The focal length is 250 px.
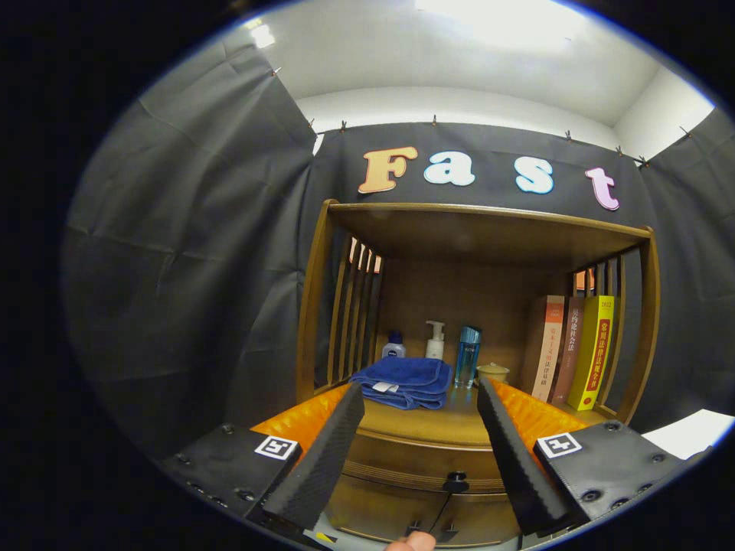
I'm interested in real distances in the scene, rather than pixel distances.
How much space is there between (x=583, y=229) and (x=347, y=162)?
1.203 meters

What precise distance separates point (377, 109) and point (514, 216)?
1491 mm

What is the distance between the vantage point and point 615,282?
12.88 inches

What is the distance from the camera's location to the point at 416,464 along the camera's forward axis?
0.266 metres

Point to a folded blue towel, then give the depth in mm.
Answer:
(403,382), 434 mm

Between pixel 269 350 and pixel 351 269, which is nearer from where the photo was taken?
pixel 351 269

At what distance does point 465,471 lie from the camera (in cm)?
23.3

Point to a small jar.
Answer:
(493, 373)

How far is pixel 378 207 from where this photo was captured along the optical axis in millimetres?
384

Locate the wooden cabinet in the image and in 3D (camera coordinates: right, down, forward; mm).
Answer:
[474, 229], at (180, -93, 397)

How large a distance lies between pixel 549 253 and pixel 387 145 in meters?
1.092

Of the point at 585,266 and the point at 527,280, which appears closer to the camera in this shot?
the point at 585,266

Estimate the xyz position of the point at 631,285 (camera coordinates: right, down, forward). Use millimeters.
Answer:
(1070, 33, 598)

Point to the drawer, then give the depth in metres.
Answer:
(413,471), 0.267 metres

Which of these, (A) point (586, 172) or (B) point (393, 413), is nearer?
(B) point (393, 413)

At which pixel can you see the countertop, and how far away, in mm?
[458,420], 348 mm

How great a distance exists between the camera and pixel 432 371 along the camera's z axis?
17.74 inches

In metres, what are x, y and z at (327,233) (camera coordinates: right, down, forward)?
(-0.070, -0.081, 0.420)

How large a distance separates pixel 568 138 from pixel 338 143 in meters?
1.333

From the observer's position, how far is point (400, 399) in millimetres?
406

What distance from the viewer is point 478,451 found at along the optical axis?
23.9 centimetres

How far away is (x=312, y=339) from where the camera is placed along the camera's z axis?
38.6cm
